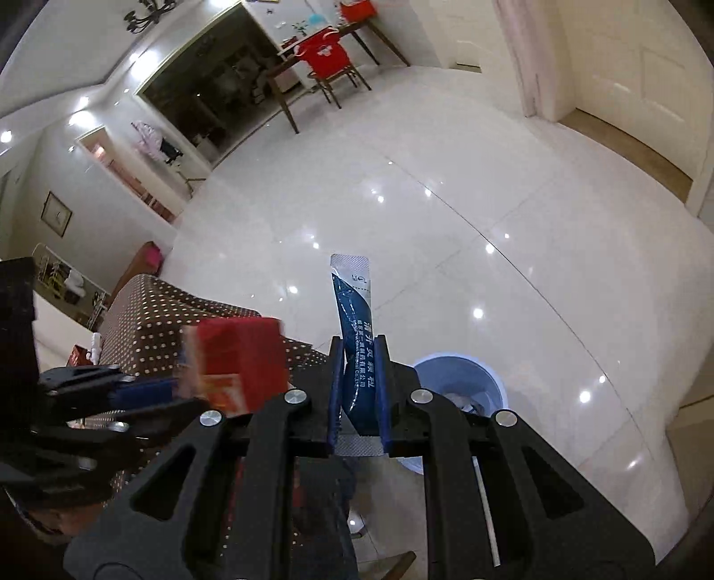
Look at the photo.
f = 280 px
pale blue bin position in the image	(459, 379)
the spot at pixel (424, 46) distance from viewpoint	184.4 centimeters.
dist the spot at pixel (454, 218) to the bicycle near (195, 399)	Bicycle not found.
